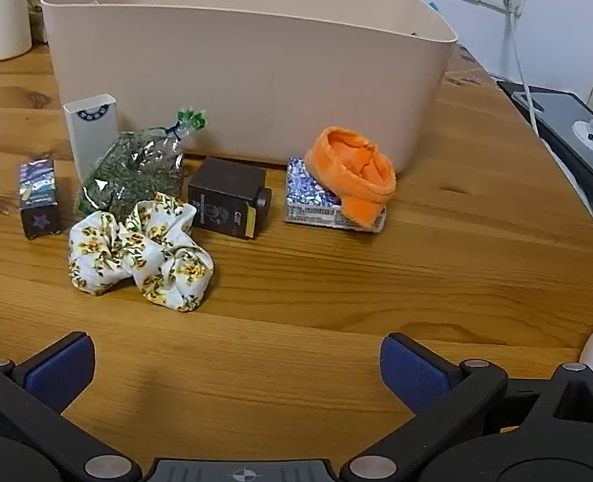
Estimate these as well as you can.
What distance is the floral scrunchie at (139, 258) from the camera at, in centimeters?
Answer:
The depth of the floral scrunchie at (139, 258) is 21.5 cm.
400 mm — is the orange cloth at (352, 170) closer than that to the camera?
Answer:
Yes
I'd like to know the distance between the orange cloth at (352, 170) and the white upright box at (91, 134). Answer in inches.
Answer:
A straight line from the orange cloth at (352, 170) to the white upright box at (91, 134) would be 6.7 in long.
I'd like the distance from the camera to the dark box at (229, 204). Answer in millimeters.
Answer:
The depth of the dark box at (229, 204) is 257 mm.
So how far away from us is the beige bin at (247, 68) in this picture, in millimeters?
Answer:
In camera coordinates, the beige bin at (247, 68) has a depth of 264 mm.
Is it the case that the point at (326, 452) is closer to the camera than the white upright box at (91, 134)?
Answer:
Yes
